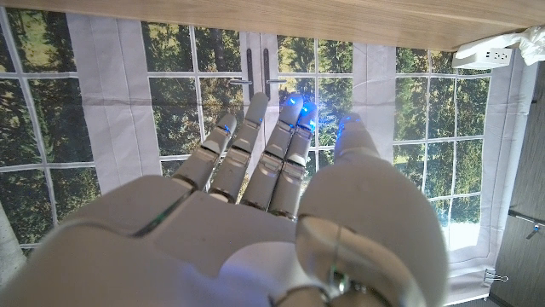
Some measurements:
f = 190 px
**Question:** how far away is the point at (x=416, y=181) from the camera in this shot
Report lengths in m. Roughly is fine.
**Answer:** 0.67

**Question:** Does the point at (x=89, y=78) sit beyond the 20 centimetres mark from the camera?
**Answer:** yes

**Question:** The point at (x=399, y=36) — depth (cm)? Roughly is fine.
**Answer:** 52

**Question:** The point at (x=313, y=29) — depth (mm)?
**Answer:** 482

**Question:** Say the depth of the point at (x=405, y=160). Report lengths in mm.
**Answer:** 647

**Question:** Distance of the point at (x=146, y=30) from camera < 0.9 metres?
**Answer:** yes

